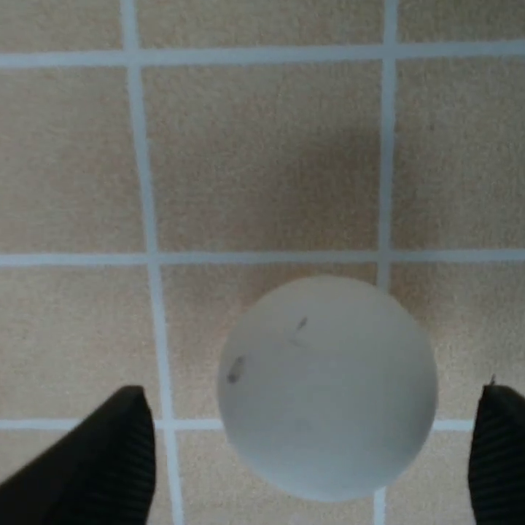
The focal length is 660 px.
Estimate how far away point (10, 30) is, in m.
0.123
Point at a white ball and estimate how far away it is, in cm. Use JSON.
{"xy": [326, 370], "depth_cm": 10.5}
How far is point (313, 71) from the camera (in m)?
0.123
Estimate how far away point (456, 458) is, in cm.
14.9
